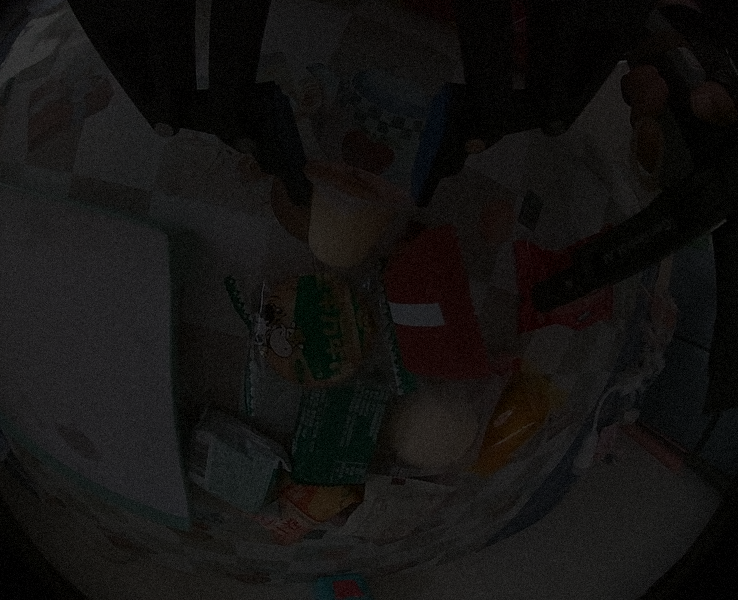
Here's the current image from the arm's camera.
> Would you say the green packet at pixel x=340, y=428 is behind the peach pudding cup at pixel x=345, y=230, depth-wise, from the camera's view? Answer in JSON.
{"answer": true}
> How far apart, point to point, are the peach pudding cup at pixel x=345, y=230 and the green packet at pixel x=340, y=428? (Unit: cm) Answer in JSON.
{"answer_cm": 9.9}
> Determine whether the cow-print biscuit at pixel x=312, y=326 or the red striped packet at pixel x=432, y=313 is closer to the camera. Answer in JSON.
{"answer": "red striped packet"}
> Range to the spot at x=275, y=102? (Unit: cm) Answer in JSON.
{"answer_cm": 6.3}
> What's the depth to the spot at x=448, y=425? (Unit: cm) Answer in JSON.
{"answer_cm": 13.7}
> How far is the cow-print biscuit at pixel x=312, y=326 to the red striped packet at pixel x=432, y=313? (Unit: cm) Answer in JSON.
{"answer_cm": 5.5}
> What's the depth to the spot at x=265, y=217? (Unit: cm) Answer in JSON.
{"answer_cm": 12.6}
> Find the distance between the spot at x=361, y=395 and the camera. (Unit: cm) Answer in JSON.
{"answer_cm": 13.4}
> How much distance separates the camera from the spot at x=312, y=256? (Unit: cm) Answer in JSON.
{"answer_cm": 13.6}
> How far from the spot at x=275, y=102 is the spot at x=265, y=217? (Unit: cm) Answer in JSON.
{"answer_cm": 7.0}
